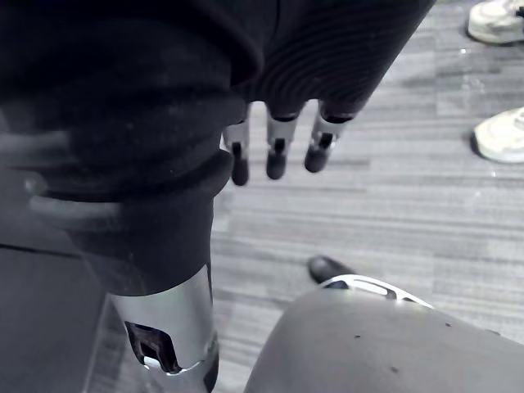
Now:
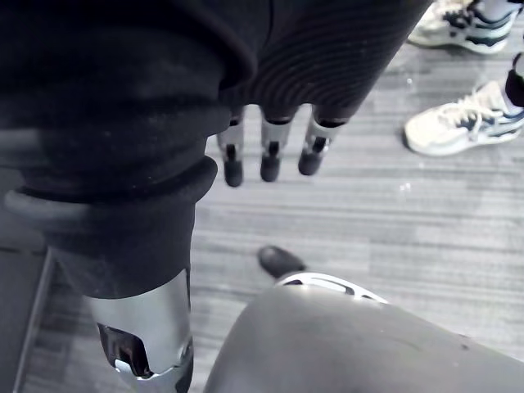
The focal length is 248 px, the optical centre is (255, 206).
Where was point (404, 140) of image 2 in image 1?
[473, 145]
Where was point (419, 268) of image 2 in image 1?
[491, 287]
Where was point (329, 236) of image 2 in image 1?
[386, 248]
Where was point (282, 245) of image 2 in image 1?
[334, 255]
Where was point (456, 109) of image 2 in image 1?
out of view
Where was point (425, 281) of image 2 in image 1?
[498, 301]
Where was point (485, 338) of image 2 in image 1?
out of view
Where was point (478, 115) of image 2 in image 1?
out of view
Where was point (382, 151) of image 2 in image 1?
[447, 156]
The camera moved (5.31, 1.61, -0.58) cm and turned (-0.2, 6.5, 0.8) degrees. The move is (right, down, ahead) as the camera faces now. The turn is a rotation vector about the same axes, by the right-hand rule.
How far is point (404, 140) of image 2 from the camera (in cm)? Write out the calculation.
Match in image 1: (473, 145)
Lens distortion: small
Corrected for the turn = (473, 145) rotated by (0.2, -6.5, -0.8) degrees = (427, 147)
Disparity in x = 427 − 404 = 23 px
Pixels from centre = 427 − 255 = 172 px
Depth = (focal length × move right − pixels from centre × move ahead) / disparity = (248 × 5.31 − 172 × (-0.58)) / 23 = (1316.88 − (-99.76)) / 23 = 1416.64 / 23 = 61.6 cm
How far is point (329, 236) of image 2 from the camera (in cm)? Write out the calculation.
Match in image 1: (386, 248)
Lens distortion: small
Corrected for the turn = (386, 248) rotated by (0.2, -6.5, -0.8) degrees = (352, 243)
Disparity in x = 352 − 329 = 23 px
Pixels from centre = 352 − 255 = 97 px
Depth = (focal length × move right − pixels from centre × move ahead) / disparity = (248 × 5.31 − 97 × (-0.58)) / 23 = (1316.88 − (-56.26)) / 23 = 1373.14 / 23 = 59.7 cm
